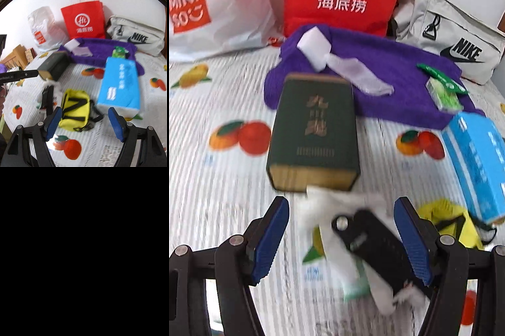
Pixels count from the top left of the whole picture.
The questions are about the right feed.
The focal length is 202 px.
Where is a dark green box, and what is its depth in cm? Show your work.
Pixel: (312, 134)
Edge pixels: (272, 133), (356, 133)
Span in pixels = 356 - 272 = 84 px
Actual span ≈ 7.6 cm
Depth = focal length · actual span / span in pixels = 202 · 7.6 / 84 = 18.3 cm
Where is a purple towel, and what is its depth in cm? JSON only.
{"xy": [394, 78], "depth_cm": 34.8}
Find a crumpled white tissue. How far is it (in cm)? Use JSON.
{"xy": [332, 206], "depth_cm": 18.8}
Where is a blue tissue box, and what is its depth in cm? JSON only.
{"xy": [483, 163], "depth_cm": 20.8}
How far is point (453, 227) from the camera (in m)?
0.189
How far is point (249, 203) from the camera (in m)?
0.188
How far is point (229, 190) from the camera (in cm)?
19.0
